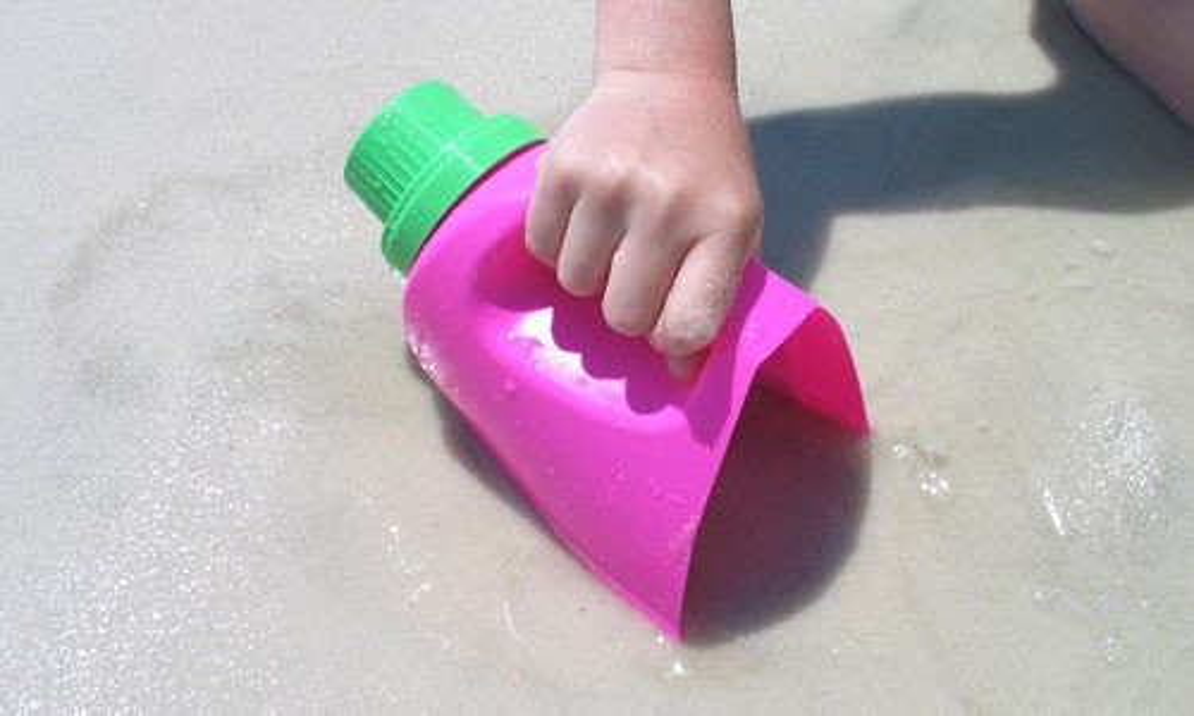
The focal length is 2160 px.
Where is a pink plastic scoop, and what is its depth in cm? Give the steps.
Pixel: (576, 366)
Endpoints: (357, 146), (710, 485)
Size in pixels = √((710 − 357)² + (485 − 146)²) = 489 px
Physical size ≈ 16.3 cm
Distance from the camera = focal length × physical size / size in pixels = 2160 × 16.3 / 489 = 72.0 cm
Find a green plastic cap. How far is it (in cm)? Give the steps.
Pixel: (426, 163)
Endpoints: (376, 213), (478, 113)
Size in pixels = √((478 − 376)² + (213 − 113)²) = 143 px
Physical size ≈ 4.8 cm
Distance from the camera = focal length × physical size / size in pixels = 2160 × 4.8 / 143 = 72.5 cm
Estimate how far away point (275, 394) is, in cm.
79.7
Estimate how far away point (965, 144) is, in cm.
86.6
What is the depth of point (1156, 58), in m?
0.877
